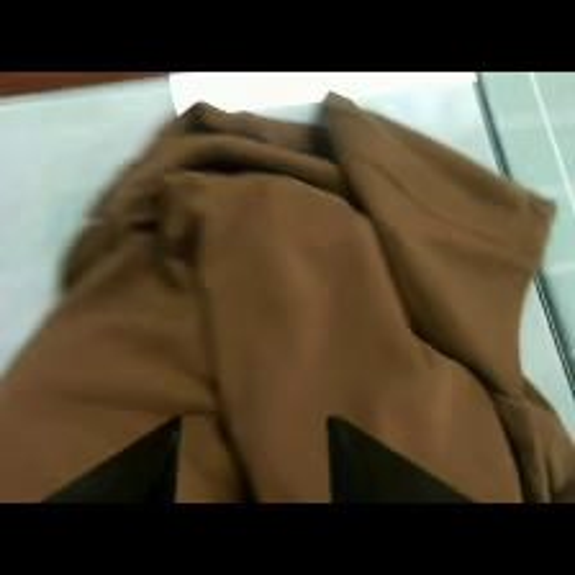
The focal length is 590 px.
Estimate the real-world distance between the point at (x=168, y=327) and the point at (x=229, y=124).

13.5 cm

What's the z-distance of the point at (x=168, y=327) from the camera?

31.5 cm

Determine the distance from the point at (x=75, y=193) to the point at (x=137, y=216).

4.1 cm

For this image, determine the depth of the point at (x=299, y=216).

34.0 cm

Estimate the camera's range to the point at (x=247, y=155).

35.0 cm

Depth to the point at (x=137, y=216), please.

33.5 cm

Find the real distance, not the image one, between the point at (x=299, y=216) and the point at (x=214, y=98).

9.8 cm

